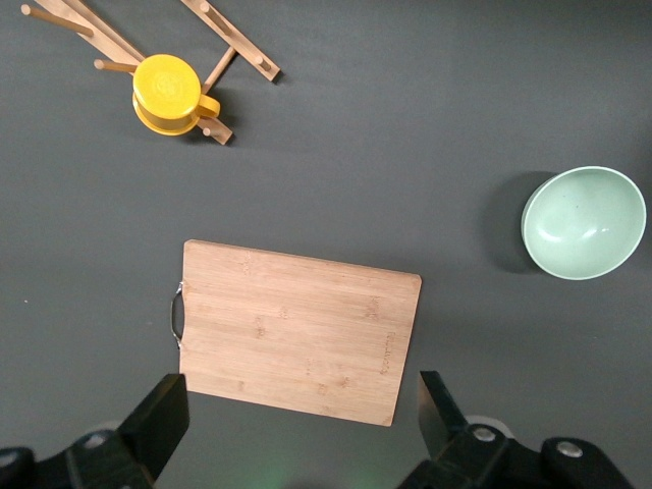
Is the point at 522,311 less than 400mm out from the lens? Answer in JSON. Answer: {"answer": false}
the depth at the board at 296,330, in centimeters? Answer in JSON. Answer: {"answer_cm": 56.5}
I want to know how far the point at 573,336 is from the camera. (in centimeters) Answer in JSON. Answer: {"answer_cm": 54.3}
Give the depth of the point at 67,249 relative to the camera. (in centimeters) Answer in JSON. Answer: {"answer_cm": 58.0}
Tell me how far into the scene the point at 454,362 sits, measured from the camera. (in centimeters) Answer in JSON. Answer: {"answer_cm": 56.8}
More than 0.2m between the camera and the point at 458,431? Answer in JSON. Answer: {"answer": false}
